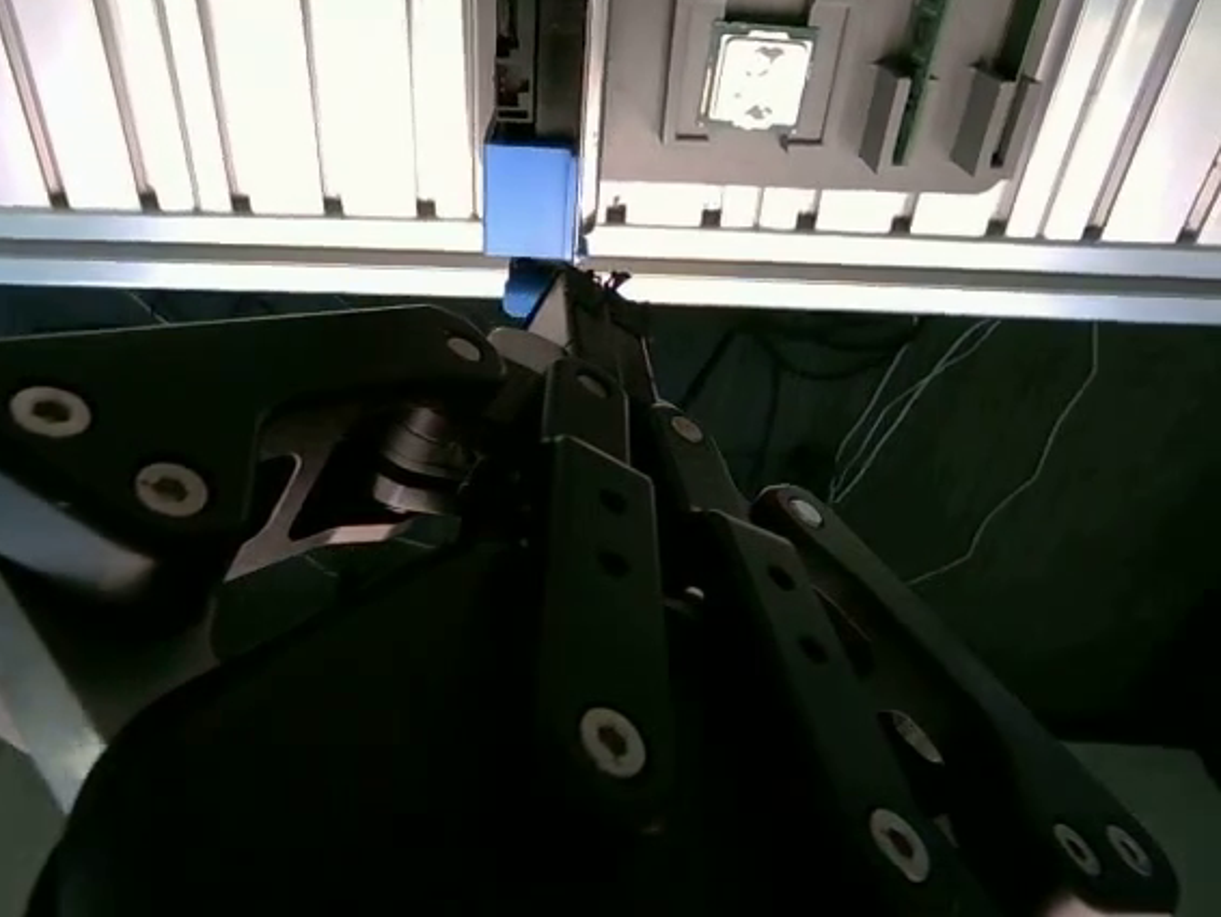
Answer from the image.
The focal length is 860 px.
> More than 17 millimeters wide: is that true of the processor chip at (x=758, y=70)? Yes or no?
yes
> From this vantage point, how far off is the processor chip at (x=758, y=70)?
~303 millimeters
